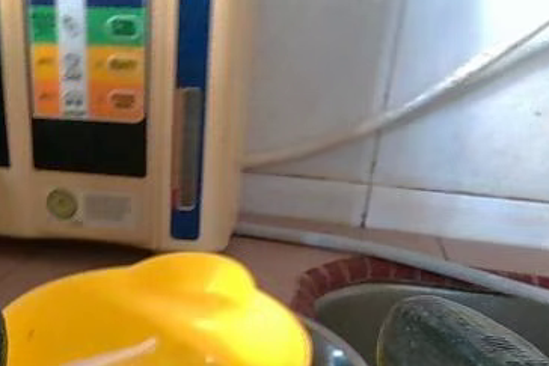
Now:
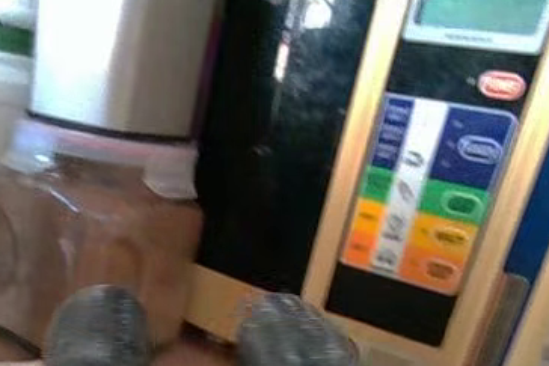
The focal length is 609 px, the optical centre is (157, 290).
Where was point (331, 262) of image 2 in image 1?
[26, 120]
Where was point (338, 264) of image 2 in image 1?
[33, 119]
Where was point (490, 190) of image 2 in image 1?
[144, 7]
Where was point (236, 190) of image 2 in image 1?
out of view
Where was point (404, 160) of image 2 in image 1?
out of view
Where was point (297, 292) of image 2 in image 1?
[5, 160]
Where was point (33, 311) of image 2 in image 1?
out of view
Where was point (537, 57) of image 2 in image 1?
out of view
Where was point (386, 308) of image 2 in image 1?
[89, 151]
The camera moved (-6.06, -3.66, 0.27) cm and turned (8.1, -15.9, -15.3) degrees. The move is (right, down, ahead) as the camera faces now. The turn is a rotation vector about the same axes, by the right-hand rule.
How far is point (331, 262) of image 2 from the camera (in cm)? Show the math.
Same point in image 1: (26, 120)
Lens distortion: small
Without the rotation = (26, 120) rotated by (-8.1, 15.9, 15.3) degrees = (233, 206)
Disparity in x = 233 − 331 = -98 px
Pixels from centre = 233 − 157 = 76 px
Depth = (focal length × move right − pixels from centre × move ahead) ÷ disparity = (609 × (-6.06) − 76 × 0.27) ÷ (-98) = (-3690.54 − 20.52) ÷ (-98) = -3711.06 ÷ (-98) = 37.9 cm
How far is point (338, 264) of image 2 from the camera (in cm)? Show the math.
Same point in image 1: (33, 119)
Lens distortion: small
Without the rotation = (33, 119) rotated by (-8.1, 15.9, 15.3) degrees = (239, 206)
Disparity in x = 239 − 338 = -99 px
Pixels from centre = 239 − 157 = 82 px
Depth = (focal length × move right − pixels from centre × move ahead) ÷ disparity = (609 × (-6.06) − 82 × 0.27) ÷ (-99) = (-3690.54 − 22.14) ÷ (-99) = -3712.68 ÷ (-99) = 37.5 cm
